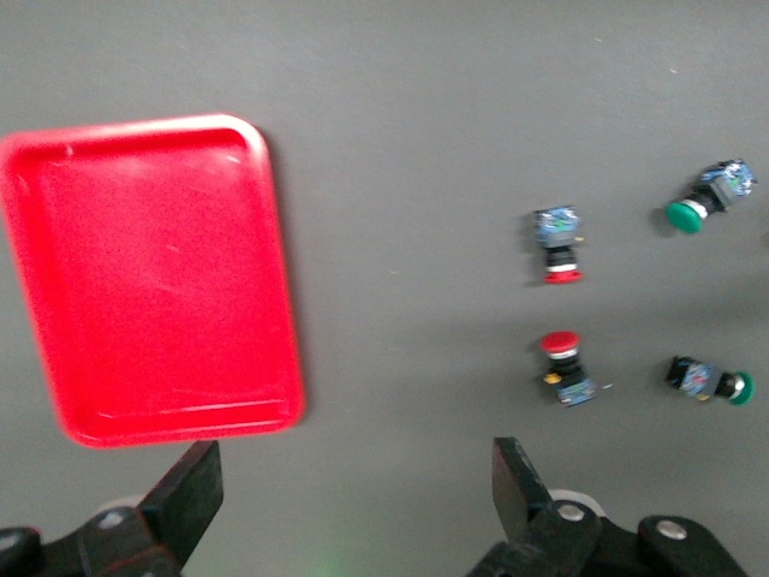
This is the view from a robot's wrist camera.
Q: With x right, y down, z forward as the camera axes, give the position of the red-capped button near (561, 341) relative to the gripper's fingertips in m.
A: 0.199, -0.010, 0.341
